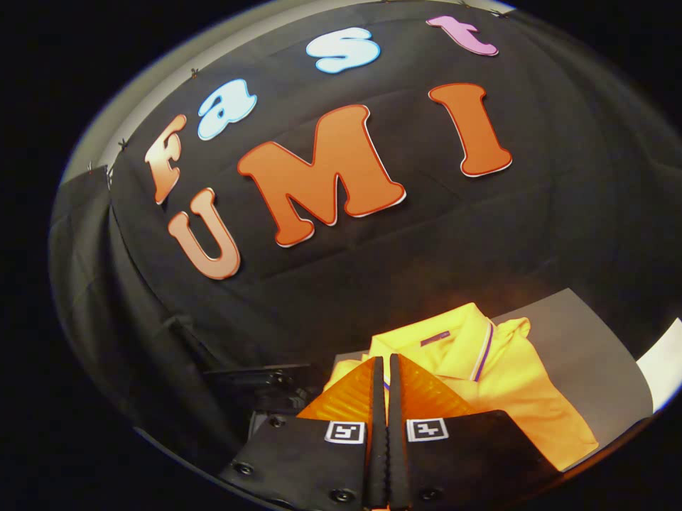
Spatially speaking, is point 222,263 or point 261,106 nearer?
point 261,106

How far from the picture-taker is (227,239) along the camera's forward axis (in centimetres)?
66.7

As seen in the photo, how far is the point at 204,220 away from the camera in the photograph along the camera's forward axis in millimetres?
647

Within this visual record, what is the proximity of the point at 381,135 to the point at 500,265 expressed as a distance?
1.870 feet

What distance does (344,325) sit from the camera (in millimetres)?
763

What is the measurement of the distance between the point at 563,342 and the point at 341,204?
0.586 meters

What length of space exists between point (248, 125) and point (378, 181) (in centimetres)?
43.4

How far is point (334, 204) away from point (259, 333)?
674 millimetres

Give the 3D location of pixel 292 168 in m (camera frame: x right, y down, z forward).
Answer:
(-0.138, -0.260, 0.556)

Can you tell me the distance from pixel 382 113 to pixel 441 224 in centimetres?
38.3

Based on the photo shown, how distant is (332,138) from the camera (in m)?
0.512

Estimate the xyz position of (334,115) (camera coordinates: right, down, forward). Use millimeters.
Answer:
(-39, -412, 484)

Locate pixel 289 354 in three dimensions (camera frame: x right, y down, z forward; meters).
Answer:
(-0.244, 0.485, 0.893)

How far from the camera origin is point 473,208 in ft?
1.777

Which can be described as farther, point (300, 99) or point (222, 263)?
point (222, 263)

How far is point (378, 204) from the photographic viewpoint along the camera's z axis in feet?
1.893

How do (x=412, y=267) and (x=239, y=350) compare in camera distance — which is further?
(x=239, y=350)

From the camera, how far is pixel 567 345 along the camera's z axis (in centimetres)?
15.8

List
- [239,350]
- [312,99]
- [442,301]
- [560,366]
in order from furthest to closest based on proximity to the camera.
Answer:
[239,350] > [442,301] > [312,99] > [560,366]

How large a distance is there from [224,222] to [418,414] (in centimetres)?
72.6

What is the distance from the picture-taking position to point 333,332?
0.787 metres

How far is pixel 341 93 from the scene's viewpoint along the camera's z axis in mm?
453

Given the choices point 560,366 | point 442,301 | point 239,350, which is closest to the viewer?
point 560,366
